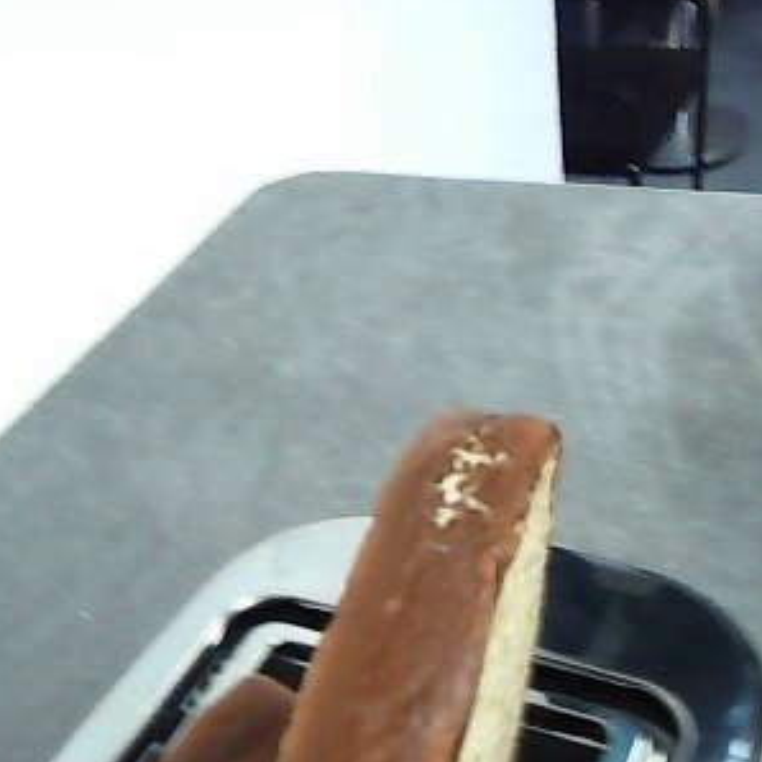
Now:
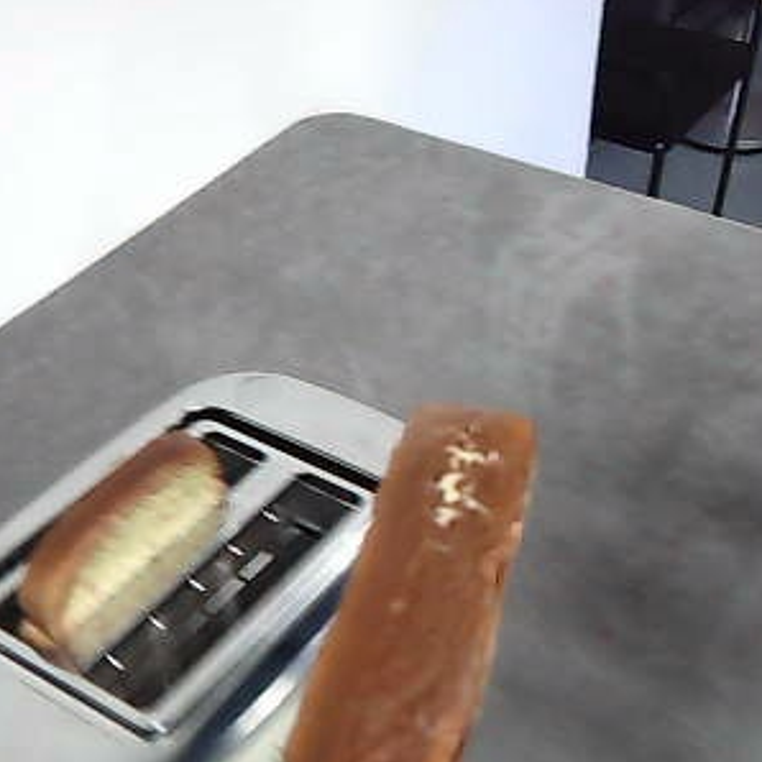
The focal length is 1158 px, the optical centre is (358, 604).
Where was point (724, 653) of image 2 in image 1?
out of view
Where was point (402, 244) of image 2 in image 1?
[423, 305]
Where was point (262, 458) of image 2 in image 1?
hidden
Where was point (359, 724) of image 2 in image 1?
moved
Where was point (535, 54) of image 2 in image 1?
[496, 84]
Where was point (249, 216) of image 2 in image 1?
[220, 308]
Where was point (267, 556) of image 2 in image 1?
out of view
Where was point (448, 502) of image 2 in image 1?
moved
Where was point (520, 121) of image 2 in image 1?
[491, 161]
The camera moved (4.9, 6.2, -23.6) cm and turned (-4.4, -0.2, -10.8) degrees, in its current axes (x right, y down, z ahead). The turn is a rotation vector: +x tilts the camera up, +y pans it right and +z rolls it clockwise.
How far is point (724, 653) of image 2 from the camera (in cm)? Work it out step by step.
Match in image 1: out of view, so can't triangulate
Estimated depth: about 66.3 cm
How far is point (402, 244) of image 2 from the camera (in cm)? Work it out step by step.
Match in image 1: (423, 305)
Lens distortion: small
With the camera's turn undone = (423, 305) rotated by (4.4, 0.2, 10.8) degrees = (493, 227)
Shift in x = 493 - 402 = 91 px
Pixels from centre = 493 - 358 = 135 px
Depth = (focal length * move right - pixels from centre * move ahead) / shift = (1158 * 4.9 - 135 * (-23.6)) / 91 = (5674.2 - (-3186)) / 91 = 8860.2 / 91 = 97.4 cm
